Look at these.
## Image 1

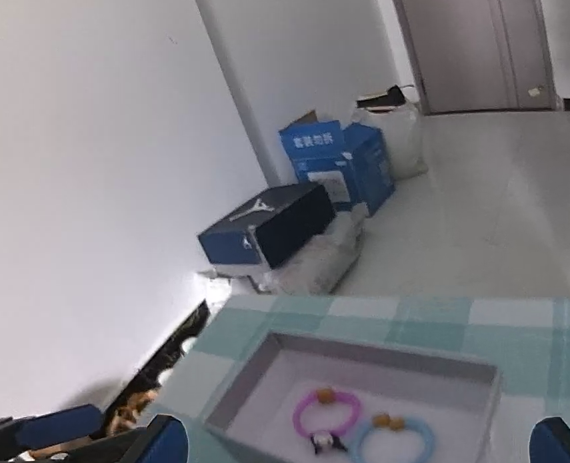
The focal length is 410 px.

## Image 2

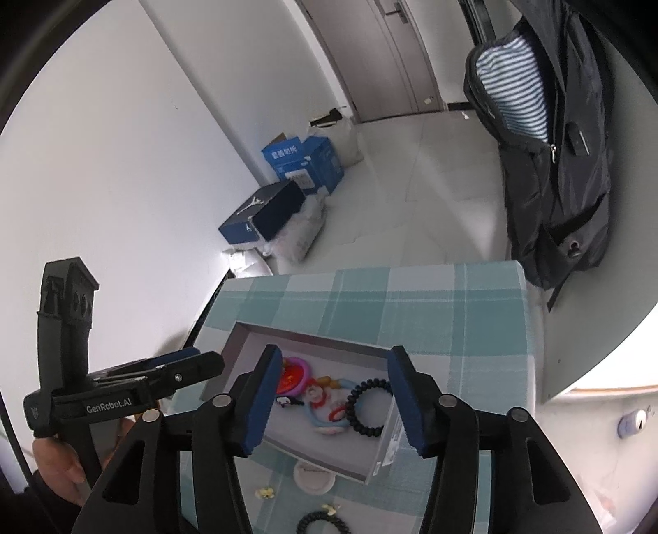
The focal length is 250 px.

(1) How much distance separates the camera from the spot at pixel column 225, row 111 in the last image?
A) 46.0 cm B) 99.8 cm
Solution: B
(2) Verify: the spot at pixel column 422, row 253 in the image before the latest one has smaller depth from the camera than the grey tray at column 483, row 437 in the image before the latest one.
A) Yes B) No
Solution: B
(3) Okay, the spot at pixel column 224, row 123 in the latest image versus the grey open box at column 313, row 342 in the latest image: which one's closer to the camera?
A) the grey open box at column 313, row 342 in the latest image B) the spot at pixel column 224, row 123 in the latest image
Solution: A
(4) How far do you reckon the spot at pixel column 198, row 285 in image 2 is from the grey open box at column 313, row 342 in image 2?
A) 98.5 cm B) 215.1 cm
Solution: A
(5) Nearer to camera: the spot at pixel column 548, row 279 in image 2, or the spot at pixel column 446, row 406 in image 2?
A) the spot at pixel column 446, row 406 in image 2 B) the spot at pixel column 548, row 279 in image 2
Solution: A
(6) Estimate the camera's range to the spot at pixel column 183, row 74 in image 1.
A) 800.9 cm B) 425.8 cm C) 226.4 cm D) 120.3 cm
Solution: D
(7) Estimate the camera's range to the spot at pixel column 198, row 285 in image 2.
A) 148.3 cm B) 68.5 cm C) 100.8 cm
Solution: C
